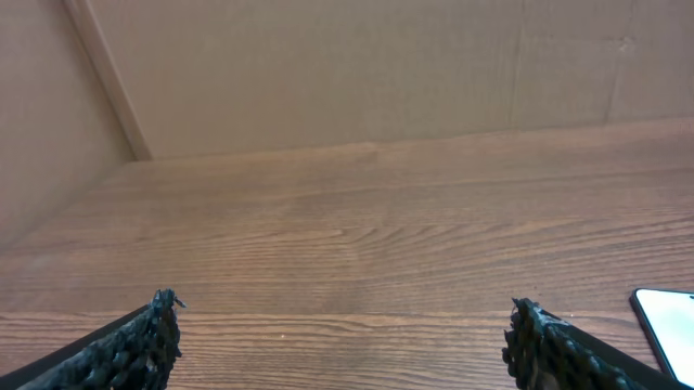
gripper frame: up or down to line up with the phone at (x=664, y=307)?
Go down.

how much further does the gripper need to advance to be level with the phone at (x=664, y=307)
About 0.128 meters, forward only.

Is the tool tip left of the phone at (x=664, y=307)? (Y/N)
Y

